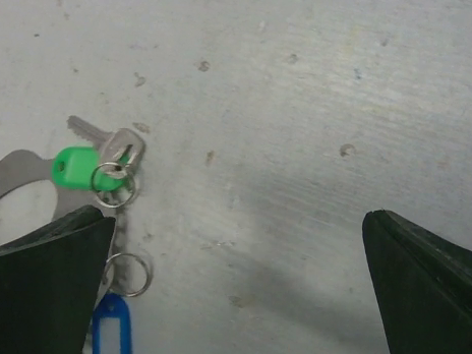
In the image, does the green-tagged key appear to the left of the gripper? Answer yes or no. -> Yes
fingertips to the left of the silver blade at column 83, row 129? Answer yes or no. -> No
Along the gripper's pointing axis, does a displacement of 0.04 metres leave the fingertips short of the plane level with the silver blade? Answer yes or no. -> Yes
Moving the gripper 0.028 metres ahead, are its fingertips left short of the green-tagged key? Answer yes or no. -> Yes
